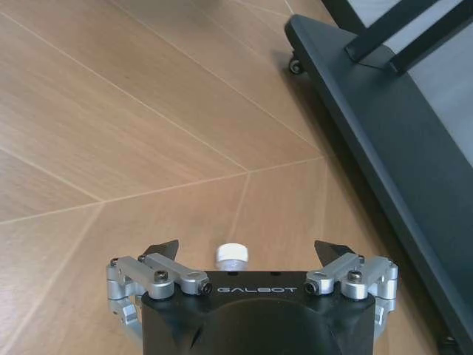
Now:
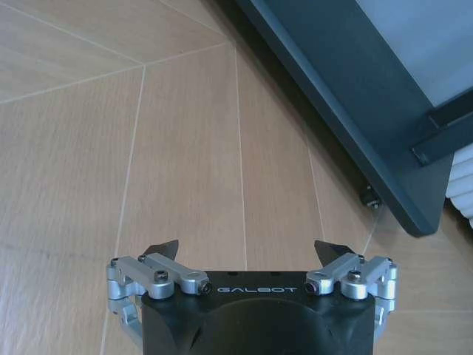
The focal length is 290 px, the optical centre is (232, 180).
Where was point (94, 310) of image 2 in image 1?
out of view
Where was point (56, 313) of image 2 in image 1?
out of view
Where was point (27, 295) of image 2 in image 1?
out of view
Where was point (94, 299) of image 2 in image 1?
out of view
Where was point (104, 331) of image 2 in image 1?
out of view
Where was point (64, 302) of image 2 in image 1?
out of view
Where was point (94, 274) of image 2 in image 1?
out of view
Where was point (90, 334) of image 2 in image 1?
out of view
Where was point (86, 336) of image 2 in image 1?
out of view
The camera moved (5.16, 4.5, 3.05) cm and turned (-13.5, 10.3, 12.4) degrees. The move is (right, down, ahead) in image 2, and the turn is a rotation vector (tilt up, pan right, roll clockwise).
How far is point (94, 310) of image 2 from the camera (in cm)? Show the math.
Same point in image 1: out of view, so can't triangulate
Estimated depth ≈ 24.4 cm
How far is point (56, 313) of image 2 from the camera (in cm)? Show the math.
Same point in image 1: out of view, so can't triangulate
Estimated depth ≈ 23.1 cm
